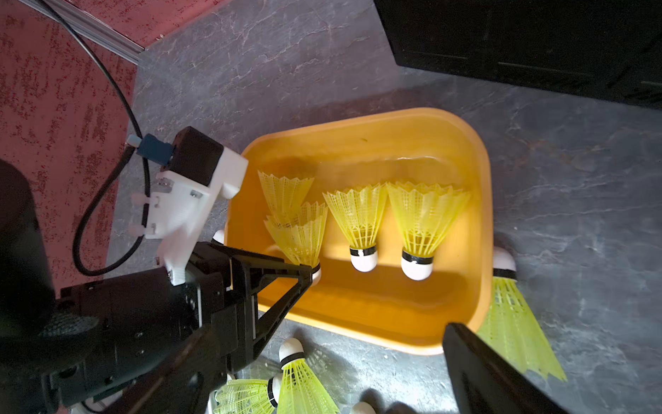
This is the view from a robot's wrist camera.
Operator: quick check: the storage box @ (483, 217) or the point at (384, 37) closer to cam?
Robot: storage box @ (483, 217)
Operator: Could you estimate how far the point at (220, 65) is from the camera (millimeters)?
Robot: 417
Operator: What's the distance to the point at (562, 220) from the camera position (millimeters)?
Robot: 185
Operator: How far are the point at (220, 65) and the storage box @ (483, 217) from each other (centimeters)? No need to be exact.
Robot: 46
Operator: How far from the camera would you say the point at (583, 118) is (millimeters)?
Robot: 185
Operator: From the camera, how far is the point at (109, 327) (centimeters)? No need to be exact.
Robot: 12
